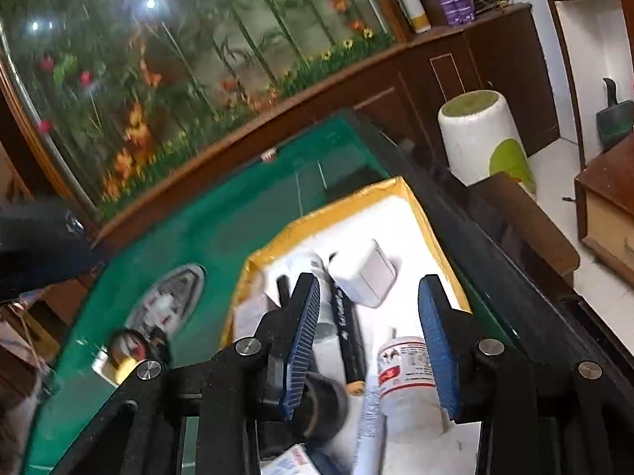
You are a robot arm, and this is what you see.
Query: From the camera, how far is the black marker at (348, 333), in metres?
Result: 0.239 metres
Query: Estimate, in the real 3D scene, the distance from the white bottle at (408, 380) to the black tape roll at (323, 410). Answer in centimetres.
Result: 6.2 centimetres
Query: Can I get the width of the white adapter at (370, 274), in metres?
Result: 0.043 metres
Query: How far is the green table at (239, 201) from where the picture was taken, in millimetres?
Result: 627 millimetres
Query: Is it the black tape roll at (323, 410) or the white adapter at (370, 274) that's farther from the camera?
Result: the white adapter
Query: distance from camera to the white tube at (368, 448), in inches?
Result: 6.1 inches
